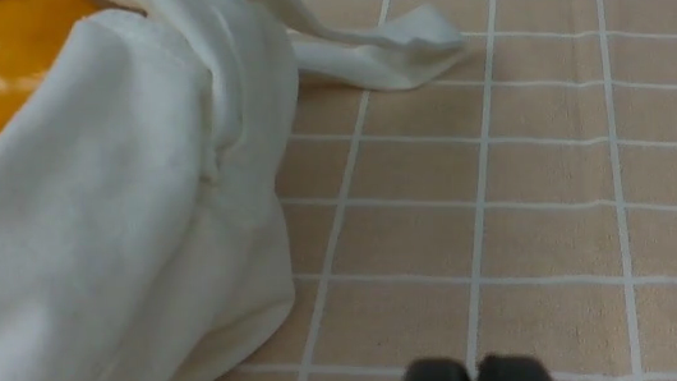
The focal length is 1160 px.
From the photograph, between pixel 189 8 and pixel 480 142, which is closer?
pixel 189 8

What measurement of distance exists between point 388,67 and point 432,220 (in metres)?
0.083

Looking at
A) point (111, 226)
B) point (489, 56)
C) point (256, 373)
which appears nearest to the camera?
point (111, 226)

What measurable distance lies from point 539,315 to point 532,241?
35 mm

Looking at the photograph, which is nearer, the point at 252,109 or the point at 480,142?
the point at 252,109

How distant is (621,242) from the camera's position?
0.373m

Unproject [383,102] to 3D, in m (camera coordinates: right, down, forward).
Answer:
(0.017, -0.034, 0.444)

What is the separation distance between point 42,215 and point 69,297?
0.018 m

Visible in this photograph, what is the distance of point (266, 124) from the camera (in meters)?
0.290

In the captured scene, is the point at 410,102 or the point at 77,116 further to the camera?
the point at 410,102

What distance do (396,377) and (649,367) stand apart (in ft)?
0.237

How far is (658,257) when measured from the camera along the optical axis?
366 mm

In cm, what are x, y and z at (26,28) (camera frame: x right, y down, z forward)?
(-9.2, -4.8, 34.8)

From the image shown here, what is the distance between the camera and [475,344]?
0.341 metres

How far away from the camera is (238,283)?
0.298m

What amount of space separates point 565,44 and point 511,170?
9.0 cm

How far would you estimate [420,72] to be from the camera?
0.451m

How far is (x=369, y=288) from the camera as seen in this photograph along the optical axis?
0.363m

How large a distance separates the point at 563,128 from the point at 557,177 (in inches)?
1.16

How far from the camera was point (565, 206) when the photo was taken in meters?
0.390

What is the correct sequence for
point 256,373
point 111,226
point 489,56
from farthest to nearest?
point 489,56 → point 256,373 → point 111,226

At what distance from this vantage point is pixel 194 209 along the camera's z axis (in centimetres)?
26.6

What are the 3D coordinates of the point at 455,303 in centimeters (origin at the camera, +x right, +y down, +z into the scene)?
(3.6, 3.5, 35.6)
